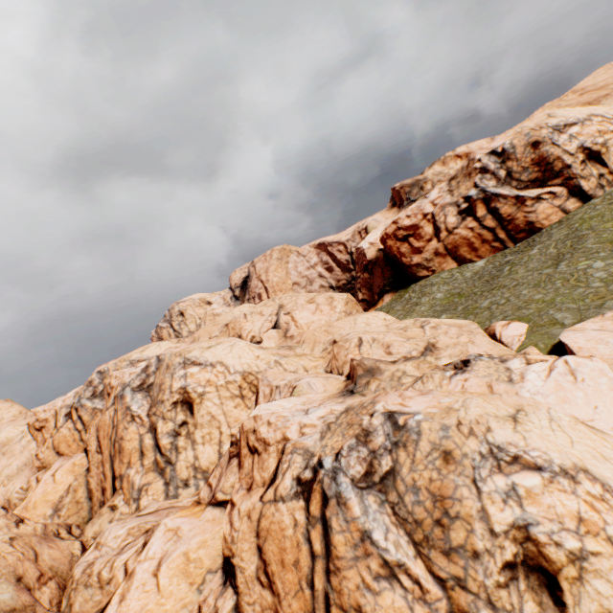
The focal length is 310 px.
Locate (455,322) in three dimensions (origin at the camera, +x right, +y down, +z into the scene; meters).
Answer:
(13.70, 1.45, 28.19)

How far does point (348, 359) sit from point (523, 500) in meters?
18.5

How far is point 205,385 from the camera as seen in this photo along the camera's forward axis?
28016 millimetres

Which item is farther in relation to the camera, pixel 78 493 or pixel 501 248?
pixel 501 248

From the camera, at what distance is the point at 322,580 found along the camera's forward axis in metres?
9.52

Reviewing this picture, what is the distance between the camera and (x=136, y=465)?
2636cm

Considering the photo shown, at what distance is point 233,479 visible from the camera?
16.9m

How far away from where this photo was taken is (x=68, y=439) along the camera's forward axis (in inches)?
1538

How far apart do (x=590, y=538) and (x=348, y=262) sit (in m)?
67.5

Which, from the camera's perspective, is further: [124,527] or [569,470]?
[124,527]

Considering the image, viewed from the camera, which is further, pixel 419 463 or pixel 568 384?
pixel 568 384

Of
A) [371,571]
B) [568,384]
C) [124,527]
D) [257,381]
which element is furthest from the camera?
[257,381]

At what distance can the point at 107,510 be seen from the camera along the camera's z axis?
2544cm

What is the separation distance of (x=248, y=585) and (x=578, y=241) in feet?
125

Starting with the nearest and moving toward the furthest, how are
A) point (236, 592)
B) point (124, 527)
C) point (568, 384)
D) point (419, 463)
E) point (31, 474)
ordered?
point (419, 463)
point (236, 592)
point (568, 384)
point (124, 527)
point (31, 474)

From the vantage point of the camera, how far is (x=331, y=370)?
1103 inches

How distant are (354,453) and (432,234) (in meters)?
43.3

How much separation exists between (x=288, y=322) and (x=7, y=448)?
4222cm

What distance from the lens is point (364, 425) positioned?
11.5 metres

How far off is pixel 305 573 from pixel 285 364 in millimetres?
20711

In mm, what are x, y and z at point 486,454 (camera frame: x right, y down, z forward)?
(5315, 4379, 9070)

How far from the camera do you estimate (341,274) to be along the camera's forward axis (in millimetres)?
75438

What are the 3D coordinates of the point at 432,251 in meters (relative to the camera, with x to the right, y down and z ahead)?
(19.07, -8.34, 46.41)
